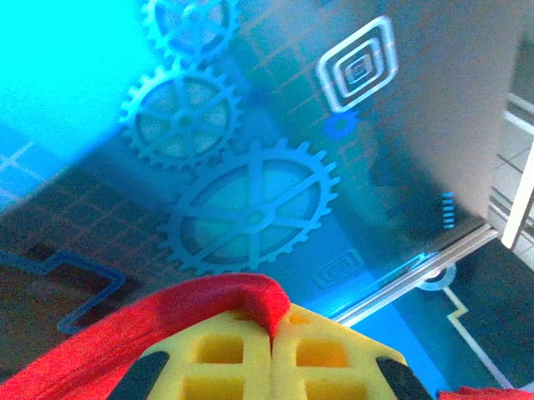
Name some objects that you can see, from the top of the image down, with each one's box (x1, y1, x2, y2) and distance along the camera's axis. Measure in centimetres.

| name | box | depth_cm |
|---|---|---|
| blue gear-print panel | [142, 0, 239, 62] | 28.1 |
| blue gear-print panel | [120, 62, 241, 169] | 33.4 |
| blue gear-print panel | [325, 110, 359, 140] | 42.7 |
| blue gear-print panel | [159, 139, 340, 275] | 48.0 |
| blue gear-print panel | [0, 250, 126, 334] | 49.8 |

